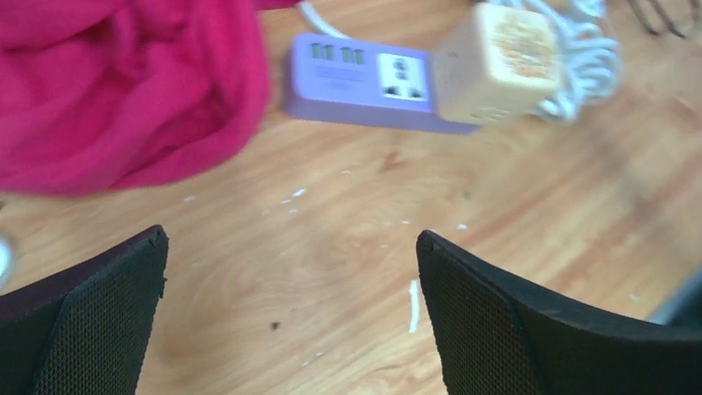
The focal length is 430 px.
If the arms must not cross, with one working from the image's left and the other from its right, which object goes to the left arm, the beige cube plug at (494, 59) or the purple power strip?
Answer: the purple power strip
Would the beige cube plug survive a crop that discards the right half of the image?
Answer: no
